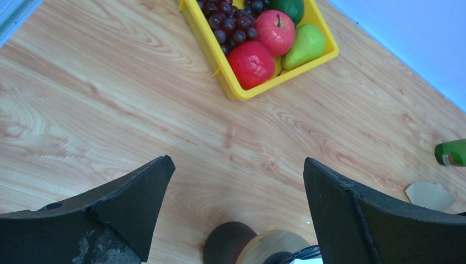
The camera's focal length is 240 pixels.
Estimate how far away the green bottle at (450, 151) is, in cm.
60.0
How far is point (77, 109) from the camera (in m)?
0.317
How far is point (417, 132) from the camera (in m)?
0.606
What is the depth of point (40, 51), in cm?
31.3
